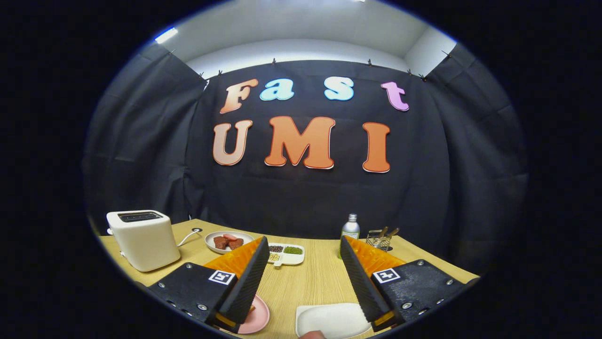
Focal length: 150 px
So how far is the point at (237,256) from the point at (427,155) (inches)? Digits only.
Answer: 42.7
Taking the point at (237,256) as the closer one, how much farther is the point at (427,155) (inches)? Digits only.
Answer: 25.8
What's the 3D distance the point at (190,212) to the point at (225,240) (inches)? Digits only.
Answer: 28.2
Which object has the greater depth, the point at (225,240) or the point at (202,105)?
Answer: point at (202,105)
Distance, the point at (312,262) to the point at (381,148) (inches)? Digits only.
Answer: 28.6
